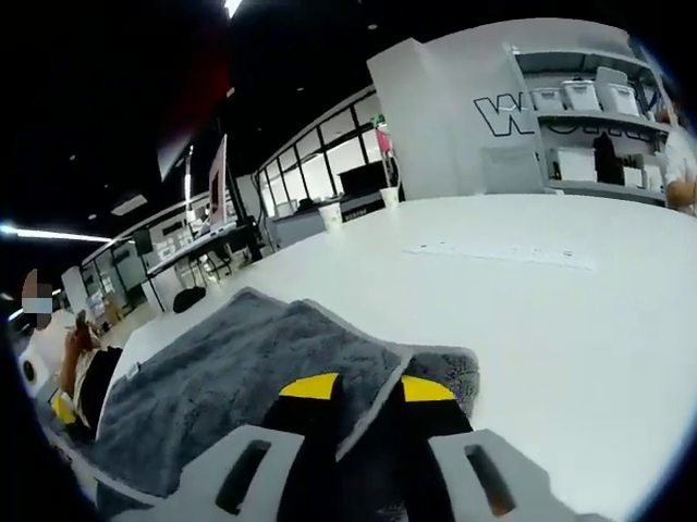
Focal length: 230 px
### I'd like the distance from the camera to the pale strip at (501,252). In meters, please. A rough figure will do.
0.28

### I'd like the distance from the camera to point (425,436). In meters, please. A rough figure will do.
0.06

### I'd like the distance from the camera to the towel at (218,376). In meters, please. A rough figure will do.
0.16

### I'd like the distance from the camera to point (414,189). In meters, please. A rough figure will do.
2.52

